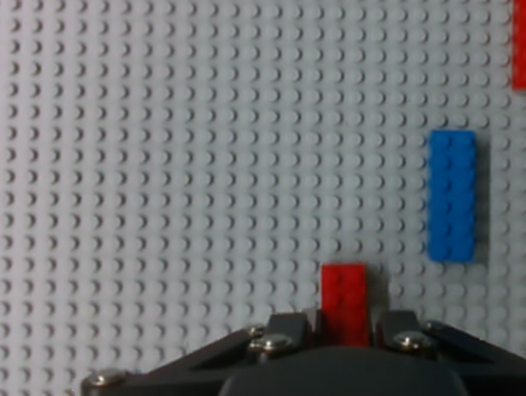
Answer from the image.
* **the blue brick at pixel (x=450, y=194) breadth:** 1.7 cm
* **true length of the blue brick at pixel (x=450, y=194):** 4.7 cm
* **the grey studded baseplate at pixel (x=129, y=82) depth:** 26.5 cm
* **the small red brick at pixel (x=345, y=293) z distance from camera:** 25.6 cm
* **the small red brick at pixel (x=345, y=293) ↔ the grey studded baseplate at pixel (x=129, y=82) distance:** 11.0 cm
